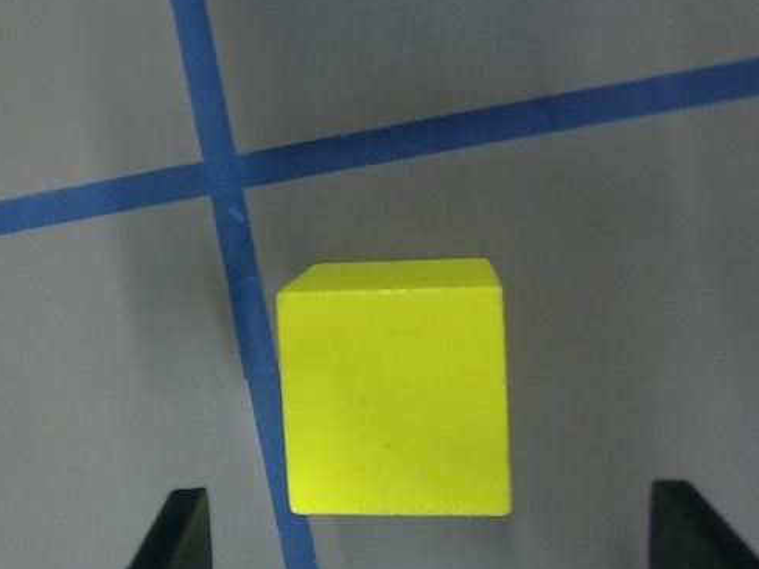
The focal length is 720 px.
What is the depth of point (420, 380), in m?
0.157
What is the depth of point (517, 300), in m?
0.201
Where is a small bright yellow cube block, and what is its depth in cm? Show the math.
Pixel: (391, 347)
Opposite edges: (283, 393), (505, 386)
Size in pixels = √((505 − 283)² + (393 − 386)²) = 222 px
Real size ≈ 4.9 cm
Distance from the camera = focal length × real size ÷ size in pixels = 720 × 4.9 ÷ 222 = 15.9 cm
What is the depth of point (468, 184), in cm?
19.9
